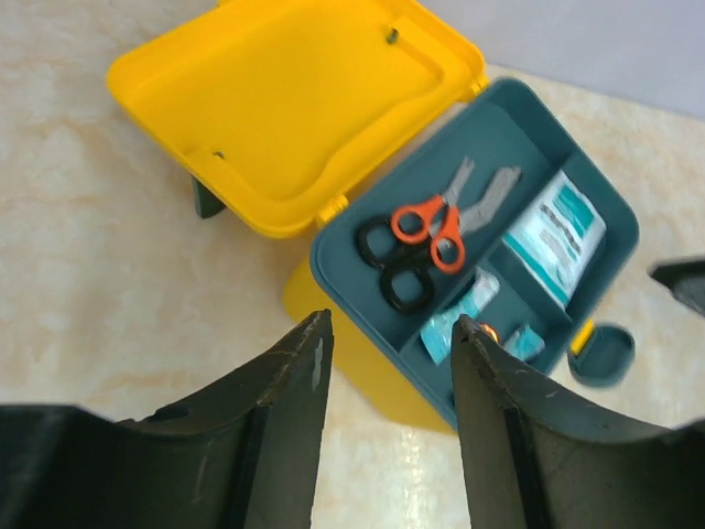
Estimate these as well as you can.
**Question:** how far in front of the tool tip is the dark teal compartment tray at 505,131, along the approach
**Answer:** 216 mm

**Question:** Is the scissors at 416,254 left or right of the robot hand?
**Answer:** Right

**Question:** I'd like the distance from the camera to the scissors at 416,254.
**Answer:** 294 mm

**Question:** Before grasping the dark teal compartment tray, should you move the gripper right?
**Answer:** Yes

